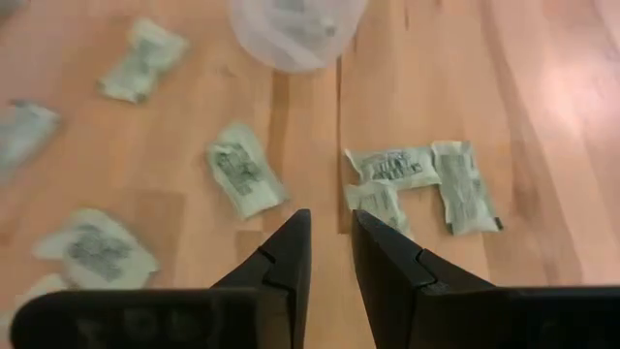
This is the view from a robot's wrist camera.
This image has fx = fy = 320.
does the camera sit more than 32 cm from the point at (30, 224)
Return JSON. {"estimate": false}
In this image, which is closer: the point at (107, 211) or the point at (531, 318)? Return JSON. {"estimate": "point at (531, 318)"}
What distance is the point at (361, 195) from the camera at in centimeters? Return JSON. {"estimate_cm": 19.0}
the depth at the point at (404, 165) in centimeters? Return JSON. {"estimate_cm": 19.7}
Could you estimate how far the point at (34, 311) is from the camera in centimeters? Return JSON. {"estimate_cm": 3.6}
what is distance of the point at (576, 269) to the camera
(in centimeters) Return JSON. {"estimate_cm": 18.5}
